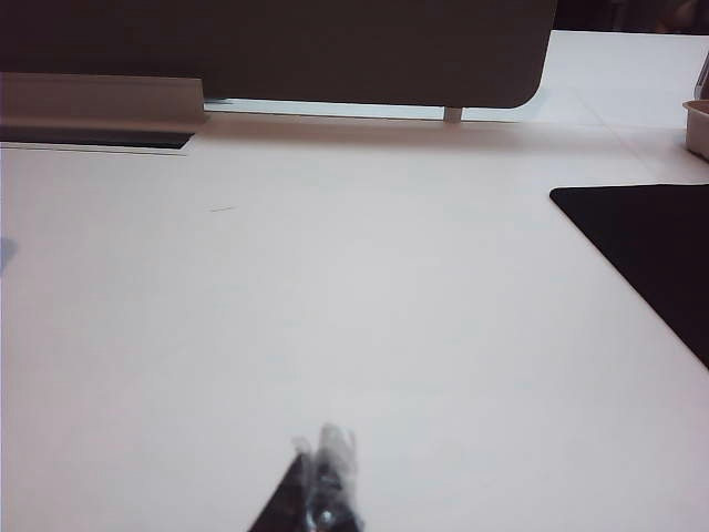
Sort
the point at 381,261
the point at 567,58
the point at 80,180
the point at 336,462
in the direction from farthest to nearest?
the point at 567,58 → the point at 80,180 → the point at 381,261 → the point at 336,462

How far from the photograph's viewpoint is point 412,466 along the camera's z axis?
0.248 metres

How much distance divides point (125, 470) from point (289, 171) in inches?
14.15

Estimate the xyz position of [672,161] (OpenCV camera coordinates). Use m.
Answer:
(0.361, -0.119, 0.585)

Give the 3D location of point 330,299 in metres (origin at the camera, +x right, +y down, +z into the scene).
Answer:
(-0.021, 0.025, 0.356)

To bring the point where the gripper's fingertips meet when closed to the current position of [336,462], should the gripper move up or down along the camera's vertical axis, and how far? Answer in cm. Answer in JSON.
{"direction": "down", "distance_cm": 6.0}

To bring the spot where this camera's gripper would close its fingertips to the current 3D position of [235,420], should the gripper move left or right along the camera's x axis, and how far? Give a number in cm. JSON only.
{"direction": "left", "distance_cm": 5.8}

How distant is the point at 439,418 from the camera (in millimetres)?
272

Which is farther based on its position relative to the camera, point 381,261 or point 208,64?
point 208,64

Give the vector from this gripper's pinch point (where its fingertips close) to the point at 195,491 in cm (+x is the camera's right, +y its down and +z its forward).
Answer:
(-6.7, 6.8, 13.8)

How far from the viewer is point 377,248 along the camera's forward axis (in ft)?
1.360

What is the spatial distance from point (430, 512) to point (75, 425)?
0.607ft

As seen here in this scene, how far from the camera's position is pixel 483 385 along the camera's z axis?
0.962ft

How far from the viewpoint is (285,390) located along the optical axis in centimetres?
28.6

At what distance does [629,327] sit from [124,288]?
35.1 cm

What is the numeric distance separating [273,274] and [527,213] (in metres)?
0.246

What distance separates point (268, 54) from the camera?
2.099 ft

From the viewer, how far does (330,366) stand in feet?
0.992

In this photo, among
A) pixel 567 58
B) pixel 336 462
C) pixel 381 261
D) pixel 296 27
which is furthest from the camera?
pixel 567 58

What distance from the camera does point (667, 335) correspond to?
0.334 metres

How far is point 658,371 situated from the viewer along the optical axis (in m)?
0.305

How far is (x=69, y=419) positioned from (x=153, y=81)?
19.24 inches

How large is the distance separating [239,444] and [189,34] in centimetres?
55.4

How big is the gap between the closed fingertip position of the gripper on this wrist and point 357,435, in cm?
17.4

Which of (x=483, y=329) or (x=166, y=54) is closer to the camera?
(x=483, y=329)

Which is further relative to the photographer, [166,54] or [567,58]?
[567,58]

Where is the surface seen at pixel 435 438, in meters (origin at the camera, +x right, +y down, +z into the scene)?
(0.039, 0.090, 0.261)
